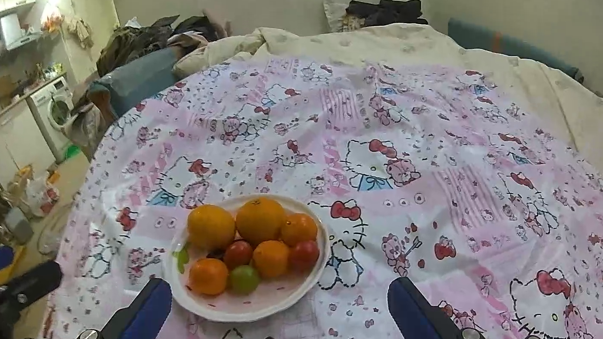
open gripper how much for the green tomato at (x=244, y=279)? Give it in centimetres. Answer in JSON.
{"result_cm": 3.3}
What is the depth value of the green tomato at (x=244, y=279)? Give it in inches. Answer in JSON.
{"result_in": 10.7}
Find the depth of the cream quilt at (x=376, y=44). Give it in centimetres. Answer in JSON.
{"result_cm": 99.4}
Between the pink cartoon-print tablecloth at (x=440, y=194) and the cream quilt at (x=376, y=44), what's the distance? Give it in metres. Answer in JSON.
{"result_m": 1.023}
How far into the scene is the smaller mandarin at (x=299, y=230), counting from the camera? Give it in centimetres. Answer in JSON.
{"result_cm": 29.5}
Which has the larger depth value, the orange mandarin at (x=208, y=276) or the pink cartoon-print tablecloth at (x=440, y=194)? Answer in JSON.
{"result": "pink cartoon-print tablecloth"}
